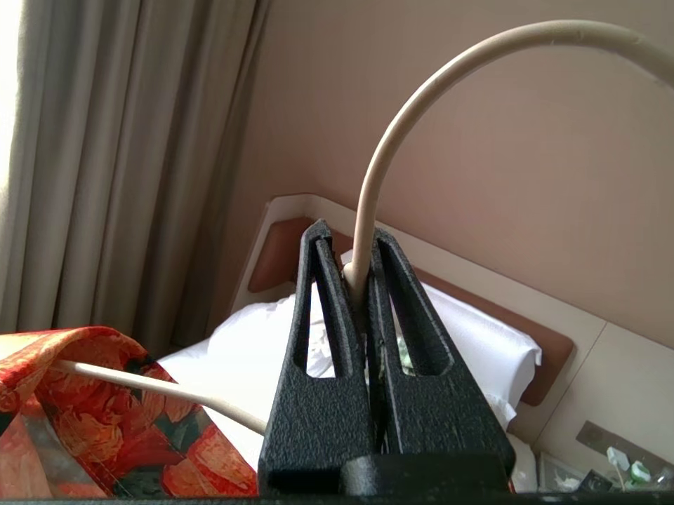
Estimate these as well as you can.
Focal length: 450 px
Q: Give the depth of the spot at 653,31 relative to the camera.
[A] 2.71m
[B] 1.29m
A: [B]
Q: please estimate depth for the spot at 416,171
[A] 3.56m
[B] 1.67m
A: [B]
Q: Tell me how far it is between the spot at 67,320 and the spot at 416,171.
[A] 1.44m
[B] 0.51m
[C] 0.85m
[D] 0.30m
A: [A]
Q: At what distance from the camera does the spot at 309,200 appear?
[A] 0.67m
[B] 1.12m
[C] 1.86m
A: [C]
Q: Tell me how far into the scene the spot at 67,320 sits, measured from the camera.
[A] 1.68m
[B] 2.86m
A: [A]
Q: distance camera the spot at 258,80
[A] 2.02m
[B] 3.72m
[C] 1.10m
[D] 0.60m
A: [A]
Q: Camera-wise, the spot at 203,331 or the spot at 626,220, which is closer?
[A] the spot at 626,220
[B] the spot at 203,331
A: [A]
